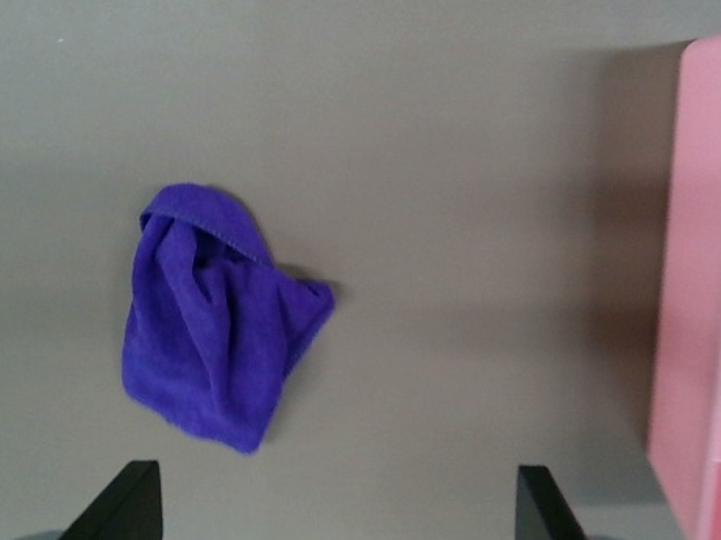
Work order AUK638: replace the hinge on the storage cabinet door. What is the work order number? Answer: The work order number is AUK638.
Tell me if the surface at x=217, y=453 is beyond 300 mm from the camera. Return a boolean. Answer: True
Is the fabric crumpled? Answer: Yes, it's crumpled.
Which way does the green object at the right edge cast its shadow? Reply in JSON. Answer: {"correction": "the object at the right edge is pink, not green", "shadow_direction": "left"}
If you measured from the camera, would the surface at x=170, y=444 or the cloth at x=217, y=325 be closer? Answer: cloth at x=217, y=325
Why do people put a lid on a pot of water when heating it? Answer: A lid traps heat and steam, so the water boils sooner.
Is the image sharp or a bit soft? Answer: A bit soft
